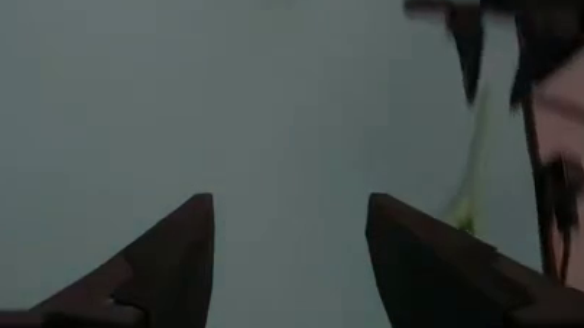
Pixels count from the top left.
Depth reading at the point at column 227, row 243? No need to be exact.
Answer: Approximately 427 mm.
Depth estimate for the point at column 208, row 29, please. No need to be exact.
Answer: Looks like 545 mm.
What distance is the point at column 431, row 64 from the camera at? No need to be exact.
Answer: The camera is 620 mm from the point at column 431, row 64.
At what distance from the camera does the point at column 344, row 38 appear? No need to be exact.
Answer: Roughly 600 mm.
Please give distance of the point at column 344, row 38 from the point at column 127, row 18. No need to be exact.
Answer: My estimate is 270 mm.
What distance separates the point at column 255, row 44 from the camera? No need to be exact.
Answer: I'd estimate 553 mm.
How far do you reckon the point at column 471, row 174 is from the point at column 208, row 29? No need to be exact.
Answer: My estimate is 346 mm.
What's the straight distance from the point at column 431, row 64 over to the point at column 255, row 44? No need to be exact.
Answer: roughly 235 mm
